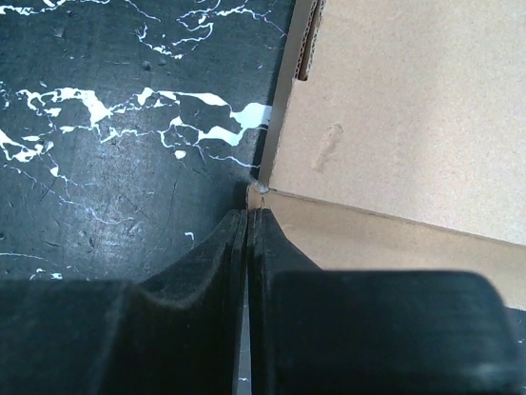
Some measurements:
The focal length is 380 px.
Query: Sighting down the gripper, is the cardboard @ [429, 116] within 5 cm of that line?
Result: No
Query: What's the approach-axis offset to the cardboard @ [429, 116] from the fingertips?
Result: 2.8 cm
